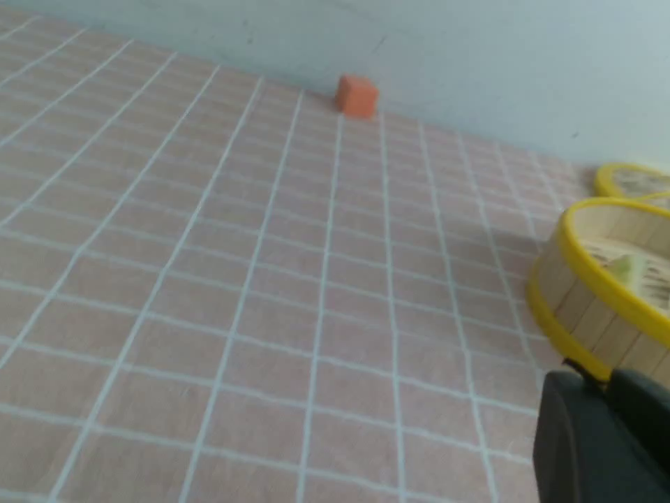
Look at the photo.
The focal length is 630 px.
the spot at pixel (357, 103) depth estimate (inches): 27.9
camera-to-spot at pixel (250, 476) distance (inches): 11.7
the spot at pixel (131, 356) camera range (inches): 13.3
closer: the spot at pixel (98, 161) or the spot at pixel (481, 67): spot at pixel (98, 161)
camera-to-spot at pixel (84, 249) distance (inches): 15.9
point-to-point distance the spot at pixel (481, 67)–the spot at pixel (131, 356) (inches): 21.2
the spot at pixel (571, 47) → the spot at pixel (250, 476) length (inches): 23.7
